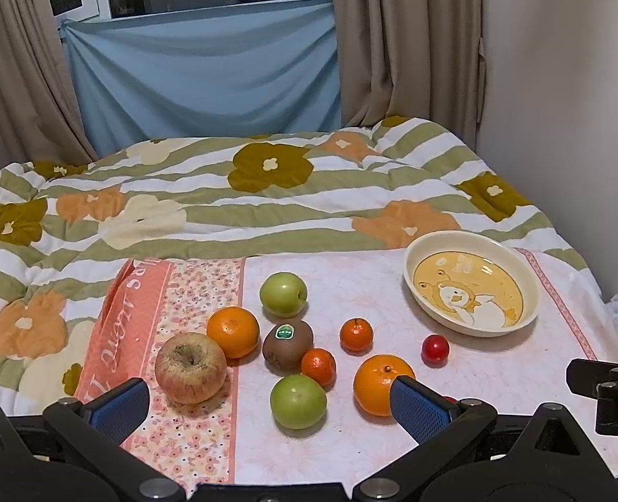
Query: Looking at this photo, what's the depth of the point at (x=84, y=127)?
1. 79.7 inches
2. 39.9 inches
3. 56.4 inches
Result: 3.
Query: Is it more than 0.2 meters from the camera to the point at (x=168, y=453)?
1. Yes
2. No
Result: 1.
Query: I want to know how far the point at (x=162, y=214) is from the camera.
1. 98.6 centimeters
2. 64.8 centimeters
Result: 1.
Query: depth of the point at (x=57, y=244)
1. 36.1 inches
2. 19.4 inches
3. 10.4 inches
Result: 1.
